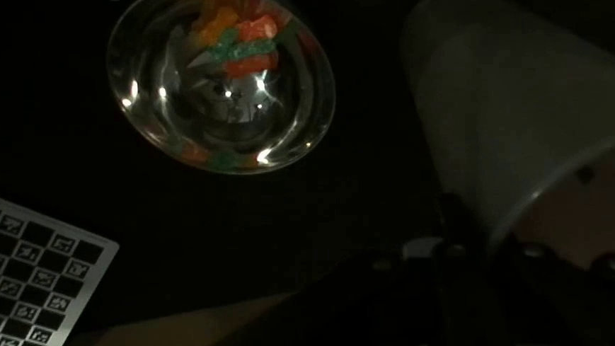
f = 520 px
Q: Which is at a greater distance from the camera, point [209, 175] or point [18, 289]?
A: point [18, 289]
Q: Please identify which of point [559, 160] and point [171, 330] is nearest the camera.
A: point [559, 160]
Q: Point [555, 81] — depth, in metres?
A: around 0.143m
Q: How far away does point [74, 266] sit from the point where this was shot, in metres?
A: around 0.479m
